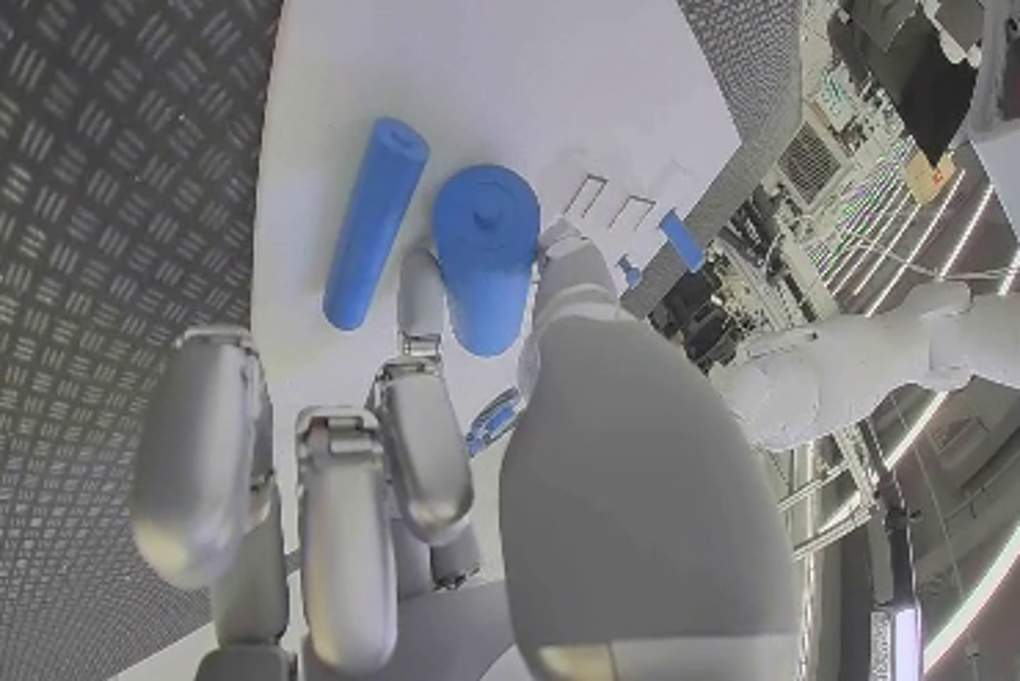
Measure the slim blue bar @ (373,219) for me, longest side. Use a full sentence.

The real-world length of the slim blue bar @ (373,219) comes to approximately 5 cm.

Depth estimate for the slim blue bar @ (373,219), please. Use a full sentence.

Seen from the camera, the slim blue bar @ (373,219) lies at a depth of 8 cm.

